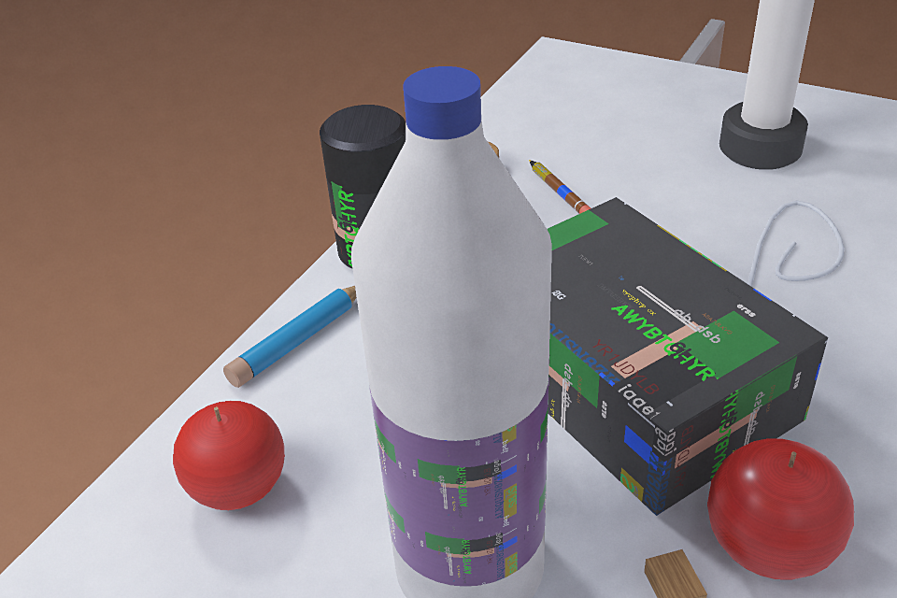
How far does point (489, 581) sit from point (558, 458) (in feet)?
0.443

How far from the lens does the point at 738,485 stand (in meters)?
0.530

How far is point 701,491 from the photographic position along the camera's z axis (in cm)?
60.6

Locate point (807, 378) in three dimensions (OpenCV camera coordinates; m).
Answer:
(0.227, 0.050, 0.613)

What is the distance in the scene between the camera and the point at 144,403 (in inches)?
68.10

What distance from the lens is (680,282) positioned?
645 mm

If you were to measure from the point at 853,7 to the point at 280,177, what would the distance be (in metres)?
1.768

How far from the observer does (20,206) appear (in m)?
2.241

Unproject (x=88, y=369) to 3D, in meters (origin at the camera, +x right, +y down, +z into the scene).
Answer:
(-0.669, 0.131, 1.804)

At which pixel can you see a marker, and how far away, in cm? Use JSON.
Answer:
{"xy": [289, 336], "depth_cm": 71.2}

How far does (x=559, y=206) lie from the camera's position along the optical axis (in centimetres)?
85.0

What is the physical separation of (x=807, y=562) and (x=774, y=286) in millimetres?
286

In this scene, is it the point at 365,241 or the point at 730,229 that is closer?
the point at 365,241

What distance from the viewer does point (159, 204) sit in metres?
2.219

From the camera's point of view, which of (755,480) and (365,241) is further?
(755,480)

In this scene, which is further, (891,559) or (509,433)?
(891,559)

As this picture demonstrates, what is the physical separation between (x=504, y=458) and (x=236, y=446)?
0.635ft

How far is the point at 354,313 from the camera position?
2.472 ft
